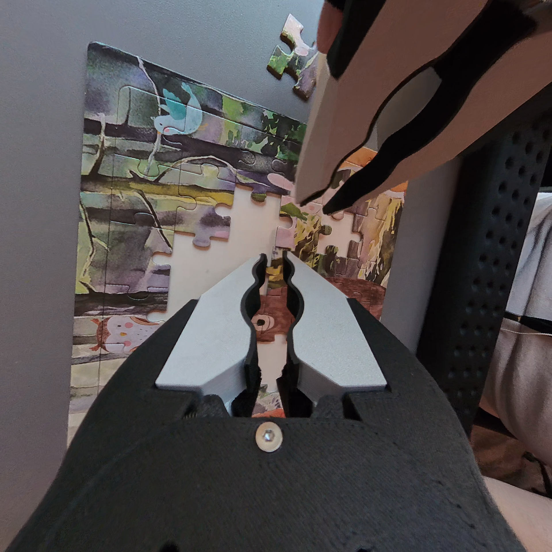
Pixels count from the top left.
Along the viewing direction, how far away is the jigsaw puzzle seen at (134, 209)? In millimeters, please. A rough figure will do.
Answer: 125 mm
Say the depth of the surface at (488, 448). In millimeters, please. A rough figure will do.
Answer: 1636 mm
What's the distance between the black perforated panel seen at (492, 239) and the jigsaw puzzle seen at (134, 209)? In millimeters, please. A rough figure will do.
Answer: 288 mm
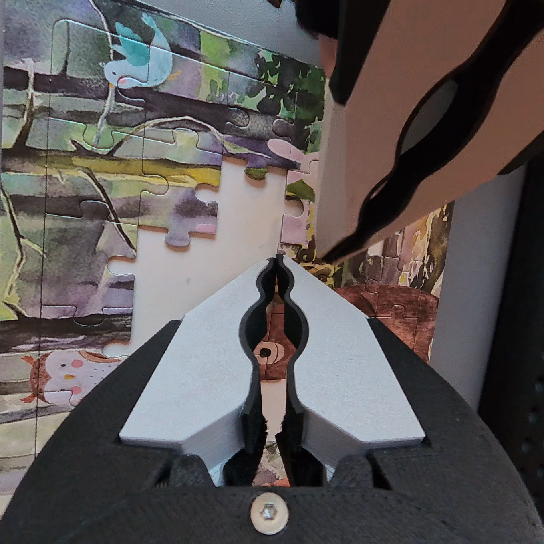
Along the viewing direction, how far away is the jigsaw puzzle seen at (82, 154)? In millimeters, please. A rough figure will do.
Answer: 125 mm
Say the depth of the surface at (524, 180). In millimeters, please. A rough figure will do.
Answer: 217 mm
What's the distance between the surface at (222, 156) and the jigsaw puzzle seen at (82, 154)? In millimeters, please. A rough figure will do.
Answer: 53 mm
